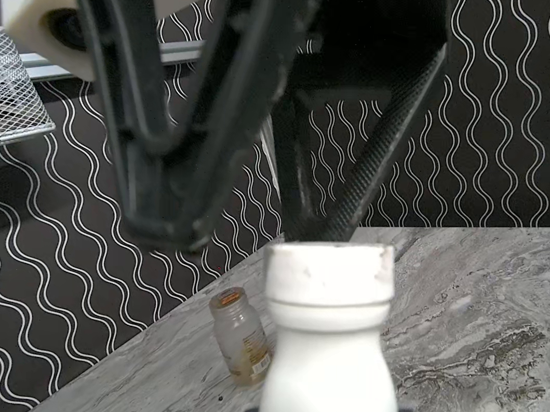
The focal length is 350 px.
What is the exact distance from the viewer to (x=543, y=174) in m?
0.483

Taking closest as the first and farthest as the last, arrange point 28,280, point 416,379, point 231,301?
point 416,379 < point 231,301 < point 28,280

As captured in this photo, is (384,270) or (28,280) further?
(28,280)

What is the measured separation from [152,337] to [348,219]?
54.3cm

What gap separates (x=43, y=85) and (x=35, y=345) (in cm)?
35.5

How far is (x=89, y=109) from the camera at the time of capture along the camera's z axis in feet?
2.062

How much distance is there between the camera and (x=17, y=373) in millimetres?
536

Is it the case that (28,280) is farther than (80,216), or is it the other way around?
(80,216)

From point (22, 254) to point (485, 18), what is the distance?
2.390 feet

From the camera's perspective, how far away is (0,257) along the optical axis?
0.541m

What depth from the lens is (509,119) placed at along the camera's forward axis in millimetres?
489

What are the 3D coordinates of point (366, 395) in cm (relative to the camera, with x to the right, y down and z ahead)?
(2.0, 3.7, 6.9)

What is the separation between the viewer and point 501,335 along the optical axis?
317 millimetres

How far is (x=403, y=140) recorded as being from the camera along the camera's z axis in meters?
0.110

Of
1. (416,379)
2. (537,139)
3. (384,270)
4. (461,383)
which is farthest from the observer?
(537,139)

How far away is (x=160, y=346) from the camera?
0.543 metres

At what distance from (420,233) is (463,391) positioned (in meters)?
0.339

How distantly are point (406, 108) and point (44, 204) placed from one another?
23.64 inches

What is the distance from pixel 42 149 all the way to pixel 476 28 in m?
0.660

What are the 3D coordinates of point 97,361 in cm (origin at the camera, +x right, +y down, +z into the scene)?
(-27.4, 23.4, 59.7)

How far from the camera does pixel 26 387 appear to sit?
540 mm

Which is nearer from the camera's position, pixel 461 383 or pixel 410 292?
pixel 461 383

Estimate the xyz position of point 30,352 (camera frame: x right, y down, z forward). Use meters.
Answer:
(-0.337, 0.197, 0.549)
